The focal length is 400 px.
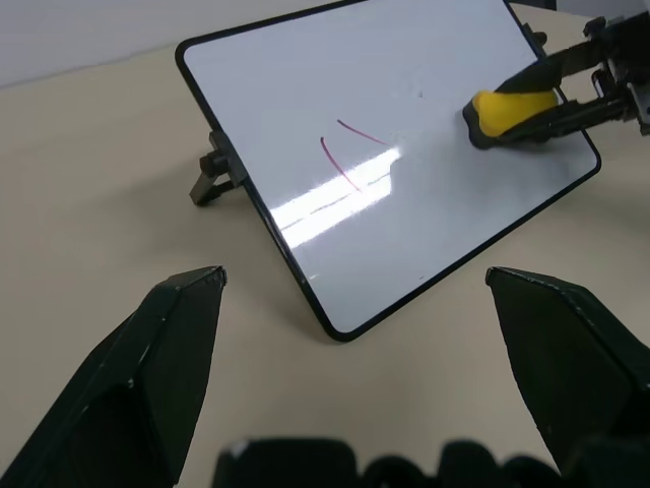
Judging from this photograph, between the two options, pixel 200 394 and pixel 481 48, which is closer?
pixel 200 394

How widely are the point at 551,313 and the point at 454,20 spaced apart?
11.74 inches

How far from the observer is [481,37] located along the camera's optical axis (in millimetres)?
309

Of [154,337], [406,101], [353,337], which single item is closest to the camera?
[154,337]

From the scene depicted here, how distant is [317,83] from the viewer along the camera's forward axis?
0.823ft

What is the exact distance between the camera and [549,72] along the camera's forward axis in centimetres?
26.4

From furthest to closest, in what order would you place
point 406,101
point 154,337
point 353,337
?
point 406,101
point 353,337
point 154,337

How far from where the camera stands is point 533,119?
0.26m

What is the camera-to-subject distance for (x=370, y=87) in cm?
26.3

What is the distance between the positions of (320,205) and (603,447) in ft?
0.63

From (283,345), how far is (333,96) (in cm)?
15.6

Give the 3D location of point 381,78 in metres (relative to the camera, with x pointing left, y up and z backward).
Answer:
(-0.038, 0.113, -0.268)

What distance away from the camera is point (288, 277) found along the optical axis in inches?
10.19

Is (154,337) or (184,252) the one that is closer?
(154,337)

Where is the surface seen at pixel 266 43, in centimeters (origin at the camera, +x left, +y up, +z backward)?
(3.5, 12.5, -24.5)

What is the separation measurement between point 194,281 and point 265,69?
0.641 feet

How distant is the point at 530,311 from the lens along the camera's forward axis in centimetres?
8.4

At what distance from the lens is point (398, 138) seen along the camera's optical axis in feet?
0.86

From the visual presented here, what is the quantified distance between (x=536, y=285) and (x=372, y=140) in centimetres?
19.0

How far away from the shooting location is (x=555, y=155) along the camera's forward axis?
0.31 meters

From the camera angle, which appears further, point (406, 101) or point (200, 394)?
point (406, 101)

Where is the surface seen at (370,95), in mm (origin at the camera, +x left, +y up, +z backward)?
(-30, 100, -262)

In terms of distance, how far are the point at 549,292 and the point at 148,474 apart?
79 millimetres
